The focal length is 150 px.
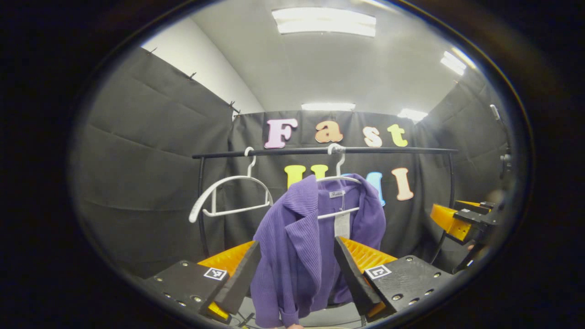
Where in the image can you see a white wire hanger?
[339,168]

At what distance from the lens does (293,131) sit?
1.28 meters

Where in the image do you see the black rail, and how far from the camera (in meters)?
(320, 150), 0.378 meters

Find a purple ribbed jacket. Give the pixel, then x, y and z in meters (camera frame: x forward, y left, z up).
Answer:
(301, 242), at (0.215, -0.017, -0.149)

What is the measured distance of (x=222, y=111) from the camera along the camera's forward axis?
1266 millimetres

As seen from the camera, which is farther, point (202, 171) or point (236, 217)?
point (236, 217)

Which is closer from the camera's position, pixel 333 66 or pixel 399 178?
pixel 399 178

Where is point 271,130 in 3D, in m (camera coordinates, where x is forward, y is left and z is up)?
(1.299, 0.186, 0.354)

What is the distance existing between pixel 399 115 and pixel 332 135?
67.8 cm

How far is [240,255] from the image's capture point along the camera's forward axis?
0.11 metres

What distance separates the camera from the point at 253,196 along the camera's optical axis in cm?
106.7

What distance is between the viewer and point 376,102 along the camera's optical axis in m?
2.29

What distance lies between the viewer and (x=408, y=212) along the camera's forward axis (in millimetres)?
771

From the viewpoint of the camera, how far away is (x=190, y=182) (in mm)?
863

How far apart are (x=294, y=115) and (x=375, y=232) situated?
1.28 m

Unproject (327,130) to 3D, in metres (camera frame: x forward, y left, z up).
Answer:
(1.232, -0.310, 0.350)

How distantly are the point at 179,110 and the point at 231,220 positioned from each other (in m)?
1.05

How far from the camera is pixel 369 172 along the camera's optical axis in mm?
910

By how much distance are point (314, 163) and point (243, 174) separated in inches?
22.77

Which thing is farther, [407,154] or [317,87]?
[317,87]
